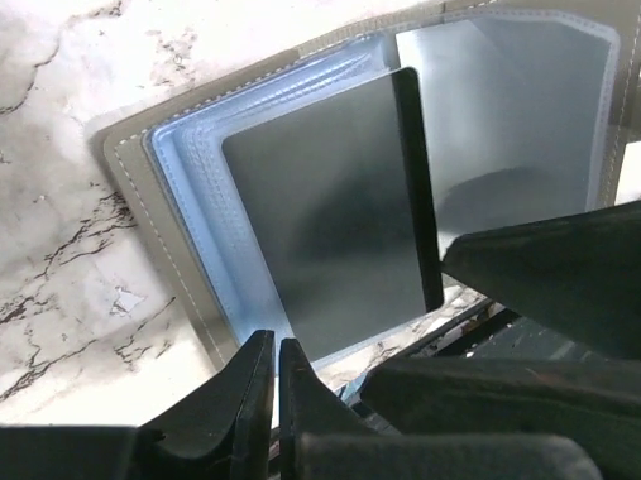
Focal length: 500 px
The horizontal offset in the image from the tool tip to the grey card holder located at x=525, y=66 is 8.1 cm right.
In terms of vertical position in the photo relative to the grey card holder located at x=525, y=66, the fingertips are further down.
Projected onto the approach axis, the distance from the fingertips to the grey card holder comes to 7.5 cm.
